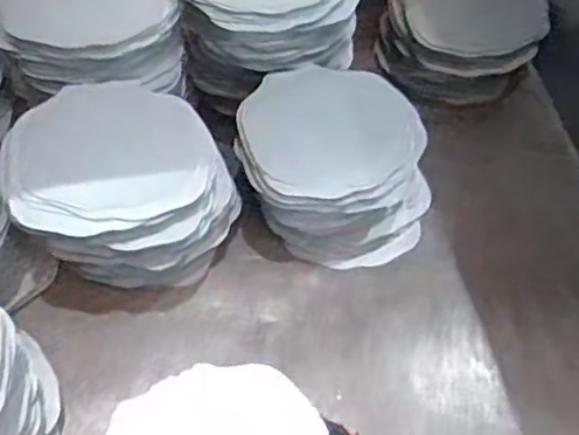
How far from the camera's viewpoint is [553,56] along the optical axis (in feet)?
2.570

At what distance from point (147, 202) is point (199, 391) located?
0.152 m

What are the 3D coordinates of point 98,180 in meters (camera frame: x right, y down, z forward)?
(-0.152, -0.029, 0.560)

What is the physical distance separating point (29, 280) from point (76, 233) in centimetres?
12.8

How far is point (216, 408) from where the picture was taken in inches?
19.97

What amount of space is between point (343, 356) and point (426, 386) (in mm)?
78

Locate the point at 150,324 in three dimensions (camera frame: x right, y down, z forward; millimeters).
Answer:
(-131, 99, 662)

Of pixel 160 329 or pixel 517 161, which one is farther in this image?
pixel 517 161

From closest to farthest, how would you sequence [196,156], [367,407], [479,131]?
[196,156] → [367,407] → [479,131]

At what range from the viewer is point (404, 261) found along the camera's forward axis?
28.06 inches

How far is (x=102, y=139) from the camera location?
0.570 meters

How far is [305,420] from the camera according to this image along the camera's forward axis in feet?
1.675

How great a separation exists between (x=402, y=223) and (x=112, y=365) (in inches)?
12.15

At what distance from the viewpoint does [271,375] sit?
522 mm

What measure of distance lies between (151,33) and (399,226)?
11.89 inches

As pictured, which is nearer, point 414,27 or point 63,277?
point 63,277

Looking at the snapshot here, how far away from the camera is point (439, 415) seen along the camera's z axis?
0.643 metres

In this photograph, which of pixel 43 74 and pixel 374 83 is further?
pixel 374 83

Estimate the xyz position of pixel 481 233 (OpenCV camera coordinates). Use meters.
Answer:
(0.198, 0.016, 0.752)

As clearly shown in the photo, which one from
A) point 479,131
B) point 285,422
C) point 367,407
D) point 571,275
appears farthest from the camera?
point 479,131

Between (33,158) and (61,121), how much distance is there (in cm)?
3.9

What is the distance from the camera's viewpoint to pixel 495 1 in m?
0.771

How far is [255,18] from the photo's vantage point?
61.3 centimetres
